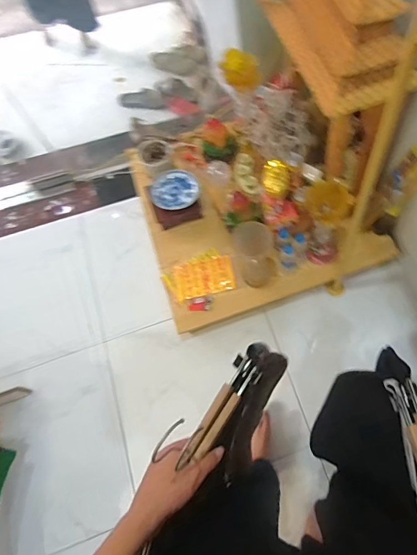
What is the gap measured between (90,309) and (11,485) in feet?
2.005

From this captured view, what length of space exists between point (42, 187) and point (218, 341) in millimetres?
1111

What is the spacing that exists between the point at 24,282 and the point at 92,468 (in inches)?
31.52

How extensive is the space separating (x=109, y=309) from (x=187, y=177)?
2.002 feet

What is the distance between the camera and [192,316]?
5.033 feet

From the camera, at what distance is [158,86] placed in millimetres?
2170

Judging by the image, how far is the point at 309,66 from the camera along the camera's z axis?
3.440 feet

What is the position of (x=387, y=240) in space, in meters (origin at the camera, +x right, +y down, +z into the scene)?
(0.679, -0.141, 1.429)

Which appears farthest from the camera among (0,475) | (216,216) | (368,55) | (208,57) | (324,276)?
(208,57)

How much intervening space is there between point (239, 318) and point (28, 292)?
0.886m

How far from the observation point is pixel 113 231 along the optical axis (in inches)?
73.14

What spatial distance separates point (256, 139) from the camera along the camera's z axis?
1320 millimetres

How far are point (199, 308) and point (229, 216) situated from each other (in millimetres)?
363

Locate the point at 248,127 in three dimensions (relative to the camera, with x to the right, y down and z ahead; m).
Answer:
(0.140, -0.503, 1.323)

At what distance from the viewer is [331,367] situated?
151.8 centimetres

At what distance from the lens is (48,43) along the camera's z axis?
7.835ft

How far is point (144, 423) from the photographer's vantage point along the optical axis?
1493mm

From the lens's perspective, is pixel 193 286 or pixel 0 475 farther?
pixel 193 286

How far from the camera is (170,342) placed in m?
1.567

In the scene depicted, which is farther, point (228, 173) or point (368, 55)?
point (228, 173)

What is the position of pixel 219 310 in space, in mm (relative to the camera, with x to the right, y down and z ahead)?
(54, 115, 1502)

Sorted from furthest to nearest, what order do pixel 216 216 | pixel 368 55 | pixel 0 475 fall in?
pixel 216 216 > pixel 0 475 > pixel 368 55
